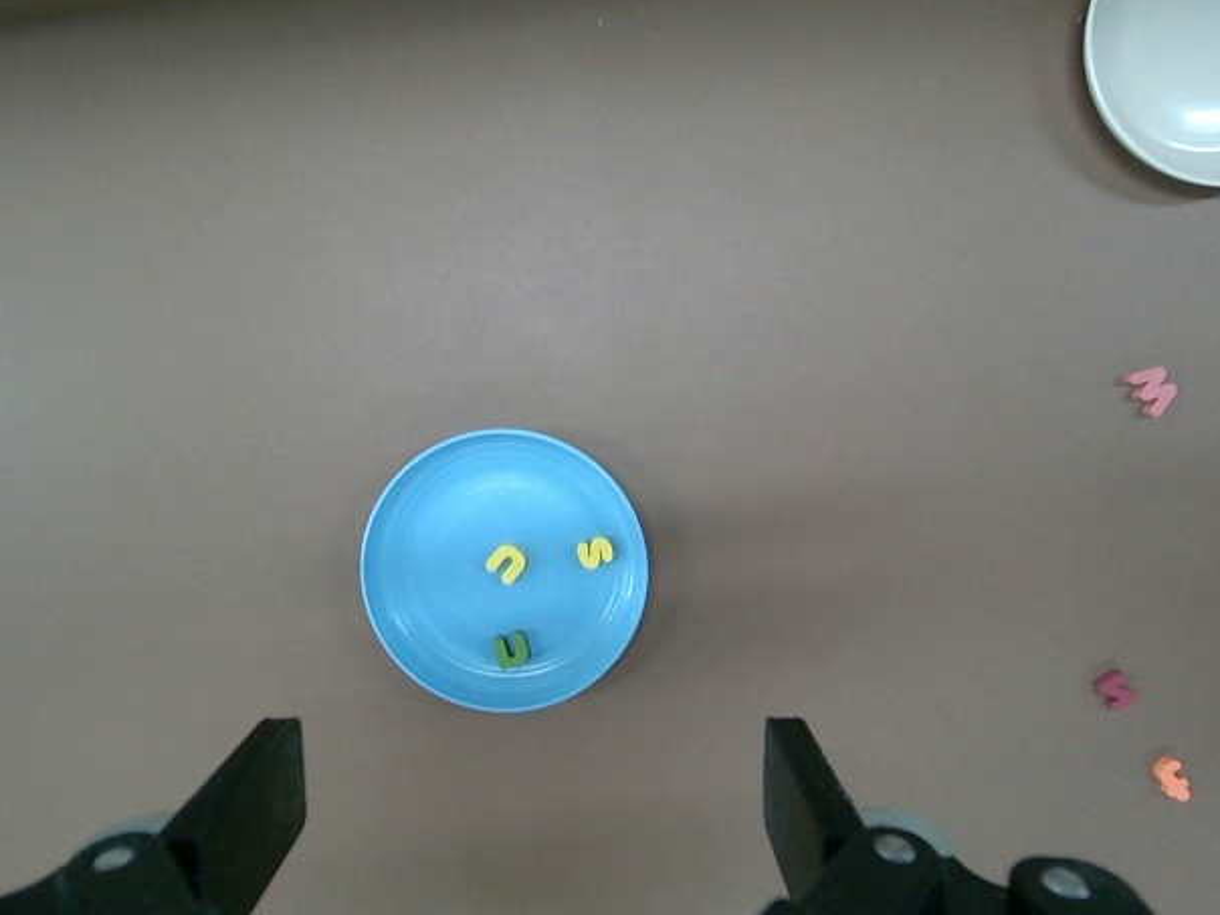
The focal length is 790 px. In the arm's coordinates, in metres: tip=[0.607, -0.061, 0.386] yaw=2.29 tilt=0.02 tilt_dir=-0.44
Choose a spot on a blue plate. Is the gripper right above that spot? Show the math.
Blue plate: at (487, 489)
Spot straight below the gripper: (581, 476)
Gap right in the image: about -0.066 m
Gap up in the image: about -0.009 m
Image right, in the arm's axes = (cos(yaw), sin(yaw)) = (cos(2.29), sin(2.29)) = (-0.659, 0.752)
Image up, in the arm's axes = (-sin(yaw), cos(yaw)) = (-0.752, -0.659)
Move = gap right * image right + gap up * image up = -0.066 * (-0.659, 0.752) + (-0.009) * (-0.752, -0.659) = (0.050, -0.044) m
New position = tip + move = (0.607, -0.061) + (0.050, -0.044) = (0.657, -0.105) m
Distance to move = sqrt(0.050^2 + (-0.044)^2) = 0.067 m
Lined up (within 0.02 m)? 0.067 >= 0.02, so no
